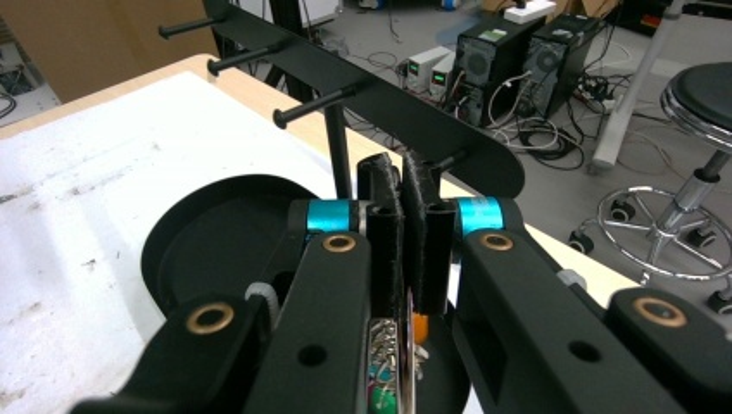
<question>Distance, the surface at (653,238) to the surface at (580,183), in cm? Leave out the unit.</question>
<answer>33.2</answer>
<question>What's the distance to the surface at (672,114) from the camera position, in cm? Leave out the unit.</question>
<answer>73.9</answer>
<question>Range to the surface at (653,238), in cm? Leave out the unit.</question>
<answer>102.5</answer>
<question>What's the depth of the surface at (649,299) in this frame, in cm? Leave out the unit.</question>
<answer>6.0</answer>
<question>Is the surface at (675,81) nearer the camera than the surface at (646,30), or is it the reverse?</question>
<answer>surface at (675,81)</answer>
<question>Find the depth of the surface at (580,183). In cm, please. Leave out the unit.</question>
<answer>130.8</answer>
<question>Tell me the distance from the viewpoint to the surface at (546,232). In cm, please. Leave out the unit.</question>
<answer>117.5</answer>
